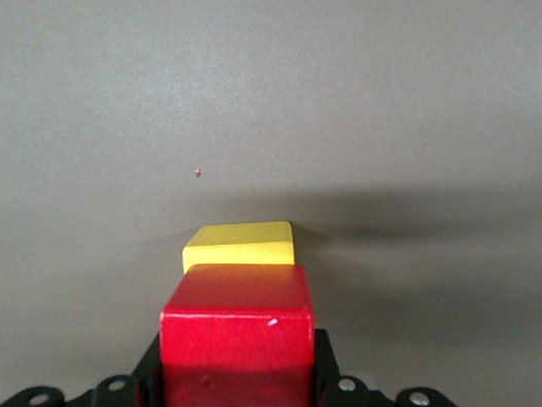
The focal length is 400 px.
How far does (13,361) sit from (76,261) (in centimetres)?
7.6

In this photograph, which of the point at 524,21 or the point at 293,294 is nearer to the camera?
the point at 293,294

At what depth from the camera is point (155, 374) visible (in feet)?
0.418

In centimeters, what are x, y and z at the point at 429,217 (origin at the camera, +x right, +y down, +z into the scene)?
(8.7, 0.8, 21.7)

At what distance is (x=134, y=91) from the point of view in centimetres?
20.9

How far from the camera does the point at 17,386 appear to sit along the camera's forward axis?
0.778 ft

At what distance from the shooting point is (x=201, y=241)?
0.184 m

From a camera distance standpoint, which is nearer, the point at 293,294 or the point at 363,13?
the point at 293,294

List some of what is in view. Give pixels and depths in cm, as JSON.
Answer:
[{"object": "deep red cube", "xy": [235, 350], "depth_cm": 12.8}, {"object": "bright yellow cube", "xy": [240, 245], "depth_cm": 17.5}]

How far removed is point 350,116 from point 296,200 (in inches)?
2.08

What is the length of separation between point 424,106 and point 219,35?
0.372 ft

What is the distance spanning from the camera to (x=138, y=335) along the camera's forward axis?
231mm

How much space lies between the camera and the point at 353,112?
0.208 meters

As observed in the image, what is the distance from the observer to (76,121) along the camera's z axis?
212 mm

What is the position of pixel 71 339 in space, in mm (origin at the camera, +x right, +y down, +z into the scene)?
(-118, 80, 232)

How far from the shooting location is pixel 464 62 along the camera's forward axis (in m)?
0.204

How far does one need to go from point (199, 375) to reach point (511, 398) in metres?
0.206

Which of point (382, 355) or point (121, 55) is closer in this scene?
point (121, 55)
